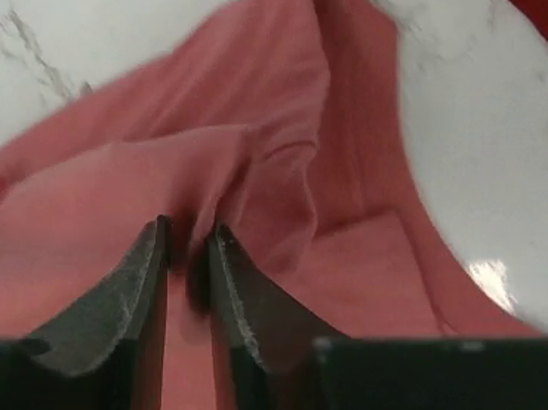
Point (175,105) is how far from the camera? 10.3 inches.
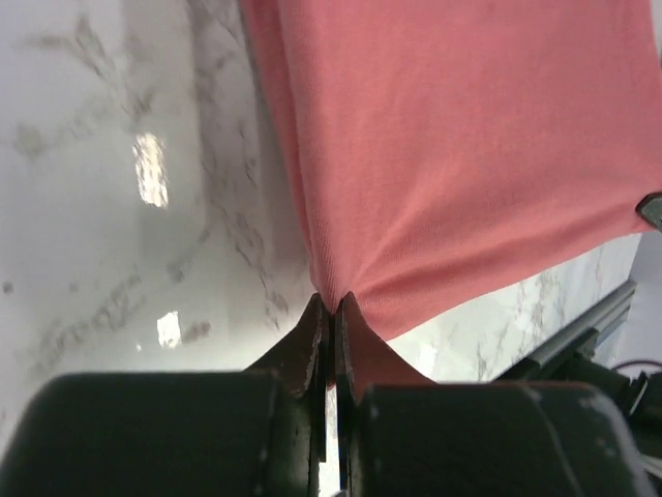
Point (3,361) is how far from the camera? 4.4 inches.
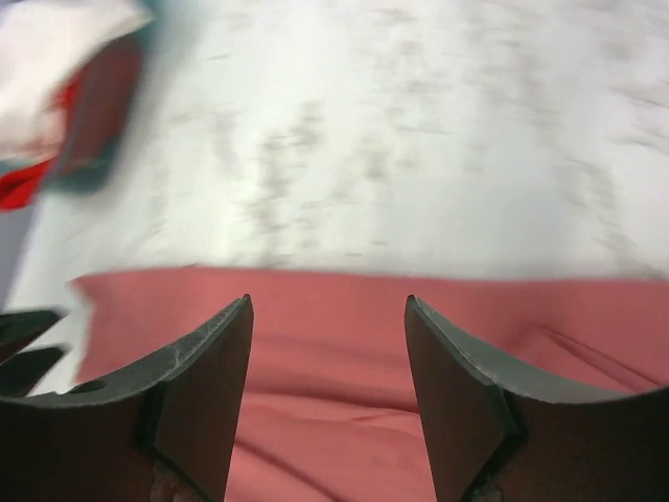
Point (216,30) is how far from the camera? 17.3 inches.
